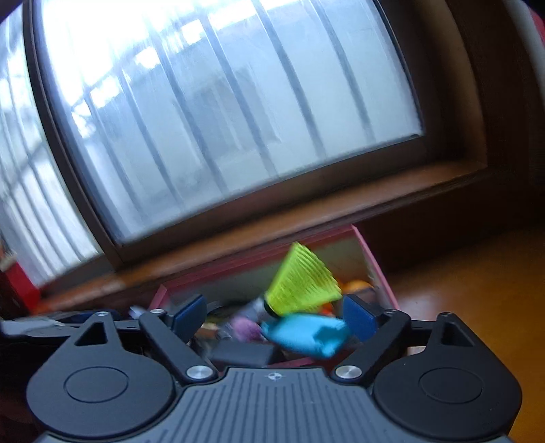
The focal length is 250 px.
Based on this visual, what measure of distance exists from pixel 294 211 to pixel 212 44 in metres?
0.400

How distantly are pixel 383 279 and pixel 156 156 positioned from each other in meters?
0.542

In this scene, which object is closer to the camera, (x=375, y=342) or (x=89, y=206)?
(x=375, y=342)

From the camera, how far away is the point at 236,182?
0.555 m

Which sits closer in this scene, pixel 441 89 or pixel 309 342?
pixel 309 342

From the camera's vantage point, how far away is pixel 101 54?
14.96 inches

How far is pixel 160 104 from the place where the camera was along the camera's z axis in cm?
47.0

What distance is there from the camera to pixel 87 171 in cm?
42.7

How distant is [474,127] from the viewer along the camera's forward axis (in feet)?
0.873

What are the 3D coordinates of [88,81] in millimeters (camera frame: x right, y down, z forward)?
(-465, -389, 408)

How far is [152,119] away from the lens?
48.5 centimetres

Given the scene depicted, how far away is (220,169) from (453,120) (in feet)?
1.572

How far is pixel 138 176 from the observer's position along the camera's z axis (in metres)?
0.549

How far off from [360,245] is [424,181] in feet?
0.476

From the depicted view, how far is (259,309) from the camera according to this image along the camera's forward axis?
0.785 feet

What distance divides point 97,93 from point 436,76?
0.721m

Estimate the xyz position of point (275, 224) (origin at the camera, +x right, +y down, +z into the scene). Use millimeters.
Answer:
(-1, -21, 377)

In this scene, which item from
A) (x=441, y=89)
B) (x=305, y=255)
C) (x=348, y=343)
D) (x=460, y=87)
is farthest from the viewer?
(x=441, y=89)

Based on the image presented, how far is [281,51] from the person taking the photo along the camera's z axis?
0.416m

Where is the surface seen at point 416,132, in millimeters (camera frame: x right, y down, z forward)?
(238, -178, 356)

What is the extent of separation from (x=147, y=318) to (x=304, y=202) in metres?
0.351

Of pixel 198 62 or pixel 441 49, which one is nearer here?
pixel 441 49

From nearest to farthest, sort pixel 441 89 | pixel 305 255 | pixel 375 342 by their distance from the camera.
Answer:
pixel 375 342 < pixel 305 255 < pixel 441 89
